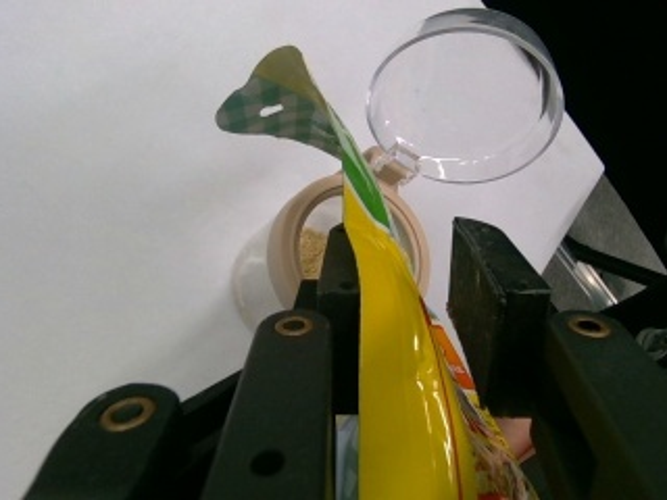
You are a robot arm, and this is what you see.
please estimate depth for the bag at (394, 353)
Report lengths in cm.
8.0 centimetres
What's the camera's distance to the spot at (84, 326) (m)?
0.241 metres
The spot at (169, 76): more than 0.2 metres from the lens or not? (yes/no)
yes
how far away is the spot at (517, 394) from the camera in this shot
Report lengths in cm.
8.2 centimetres
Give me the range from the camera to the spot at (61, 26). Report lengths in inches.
10.6 inches
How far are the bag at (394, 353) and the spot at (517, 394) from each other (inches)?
1.0 inches
